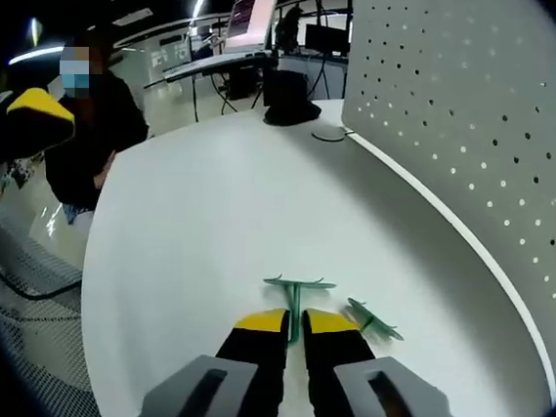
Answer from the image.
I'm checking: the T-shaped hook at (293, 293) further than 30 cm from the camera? no
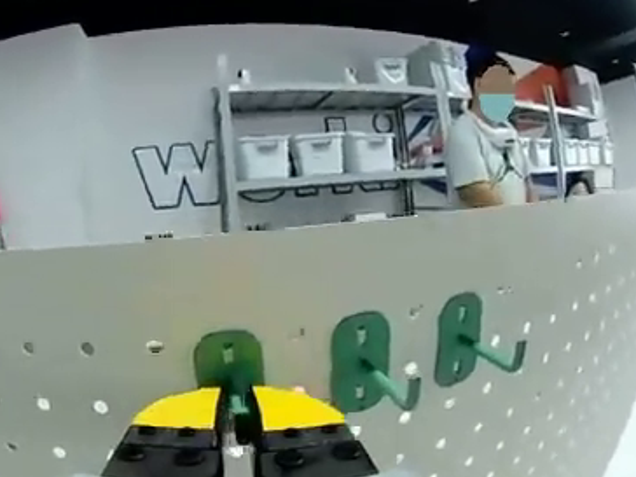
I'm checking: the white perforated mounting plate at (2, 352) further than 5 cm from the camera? yes
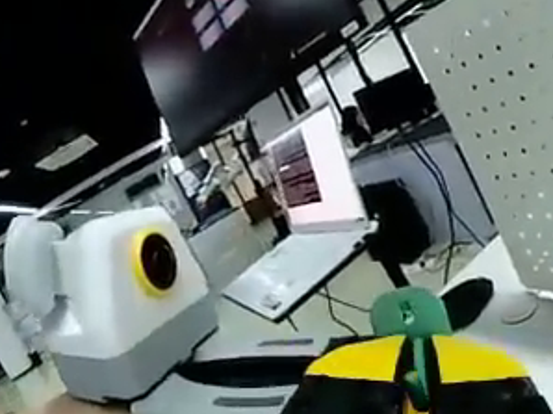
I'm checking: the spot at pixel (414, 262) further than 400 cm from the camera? no
